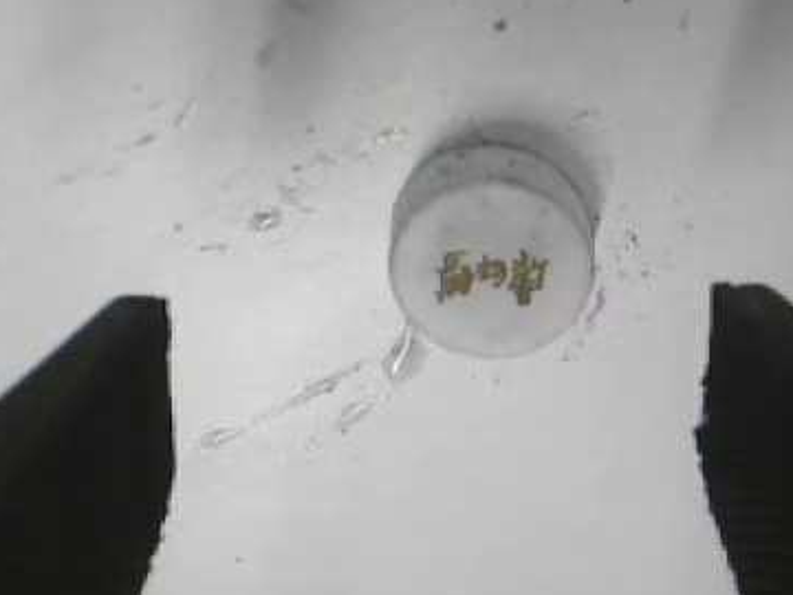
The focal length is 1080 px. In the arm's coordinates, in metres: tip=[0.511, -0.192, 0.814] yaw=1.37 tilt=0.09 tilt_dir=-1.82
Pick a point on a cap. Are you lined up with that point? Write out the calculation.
Cap: pixel (492, 247)
Going straight down, the gripper lands at: (456, 249)
Error right in the image ≈ 0.004 m
Error up in the image ≈ 0.000 m
Image right, in the arm's axes = (cos(yaw), sin(yaw)) = (cos(1.37), sin(1.37)) = (0.199, 0.980)
Image up, in the arm's axes = (-sin(yaw), cos(yaw)) = (-0.980, 0.199)
Move = error right × image right + error up × image up = 0.004 × (0.199, 0.980) + 0.000 × (-0.980, 0.199) = (0.001, 0.004) m
New position = tip + move = (0.511, -0.192) + (0.001, 0.004) = (0.512, -0.188) m
Length of the move = √(0.001² + 0.004²) = 0.004 m
Lined up (within 0.02 m)? 0.004 < 0.02, so yes
